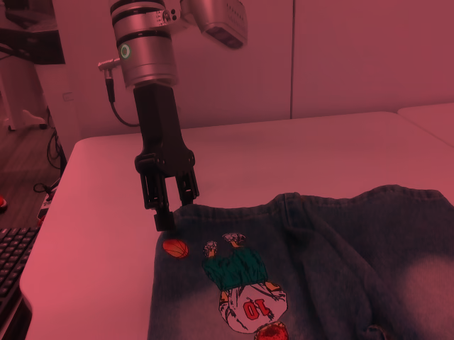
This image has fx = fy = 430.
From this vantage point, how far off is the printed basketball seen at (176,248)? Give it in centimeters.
42.4 cm.
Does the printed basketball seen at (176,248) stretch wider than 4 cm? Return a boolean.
False
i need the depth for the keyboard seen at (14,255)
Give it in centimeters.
69.8 cm.
